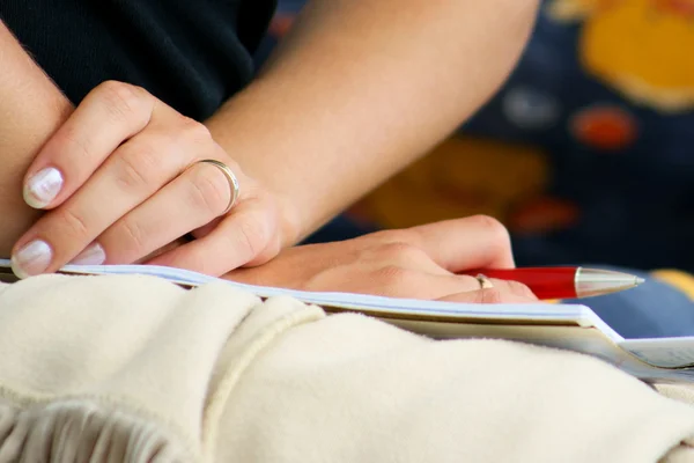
Query: For my lab report, what is the width of the red pen at (563,281)? I need it in centimeters. Reply in plain English.
Result: 1.1cm or so.
